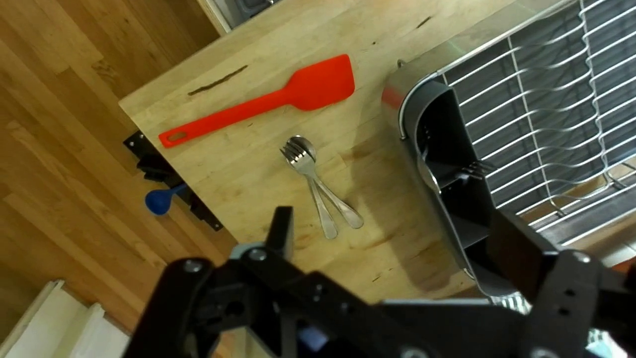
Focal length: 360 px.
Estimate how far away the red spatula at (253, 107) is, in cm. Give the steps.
Physical span ~ 26.1 cm
Endpoints: (159, 140), (353, 74)
Span in the image = sqrt((353 - 159)**2 + (140 - 74)**2) = 205 px
Depth = focal length * physical span / span in the image = 360 * 26.1 / 205 = 45.8 cm
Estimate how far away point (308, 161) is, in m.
0.511
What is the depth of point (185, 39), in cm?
123.8
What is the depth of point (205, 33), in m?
1.237
